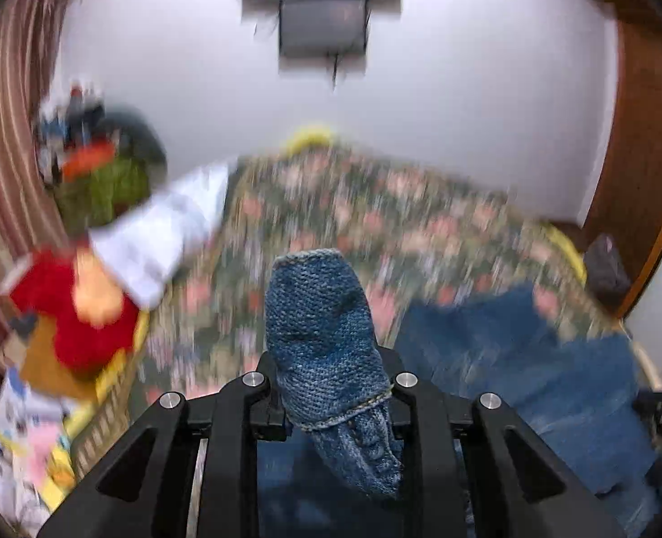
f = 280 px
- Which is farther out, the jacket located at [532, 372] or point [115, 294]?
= point [115, 294]
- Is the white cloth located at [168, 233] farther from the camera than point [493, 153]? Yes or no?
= no
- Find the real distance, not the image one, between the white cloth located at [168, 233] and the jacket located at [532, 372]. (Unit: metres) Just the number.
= 0.64
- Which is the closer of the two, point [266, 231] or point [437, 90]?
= point [266, 231]
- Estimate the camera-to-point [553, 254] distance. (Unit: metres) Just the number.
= 0.43
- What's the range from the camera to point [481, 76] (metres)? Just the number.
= 1.08
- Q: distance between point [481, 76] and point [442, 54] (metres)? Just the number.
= 0.26
